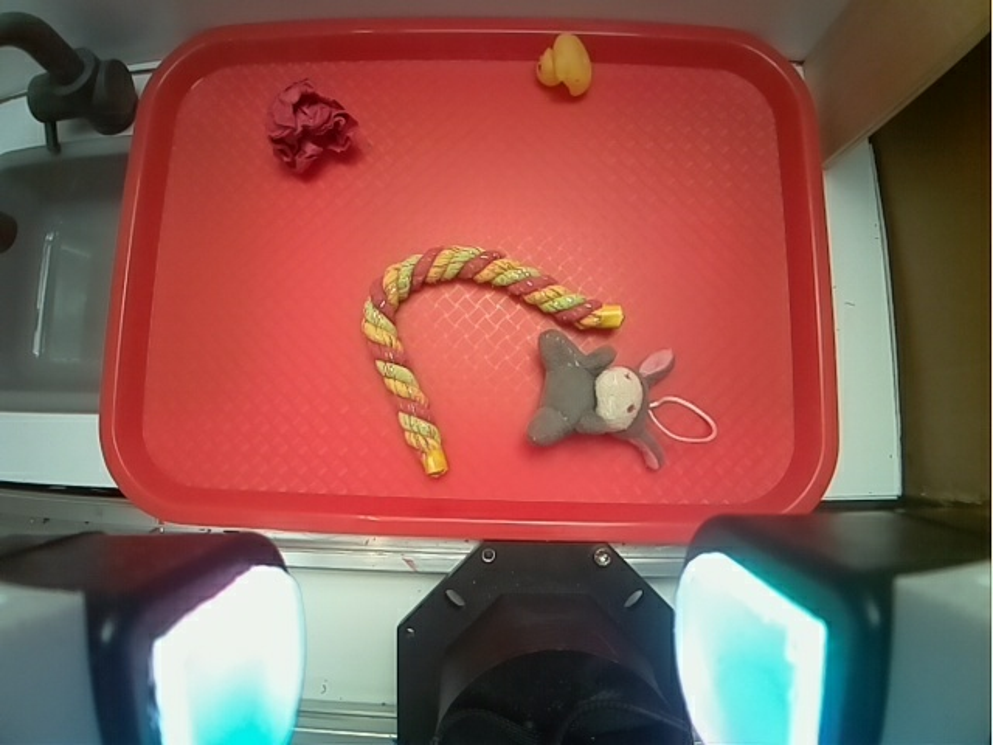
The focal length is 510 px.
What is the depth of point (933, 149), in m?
0.253
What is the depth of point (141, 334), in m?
0.297
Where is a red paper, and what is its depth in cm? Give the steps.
Location: (307, 126)
Endpoints: (277, 158), (334, 101)
Size in the image = √((334 − 277)² + (158 − 101)²) = 81 px
Actual size ≈ 4.7 cm
Distance from the camera = focal length × actual size / size in the image = 510 × 4.7 / 81 = 29.6 cm
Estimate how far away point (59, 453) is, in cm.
30.0
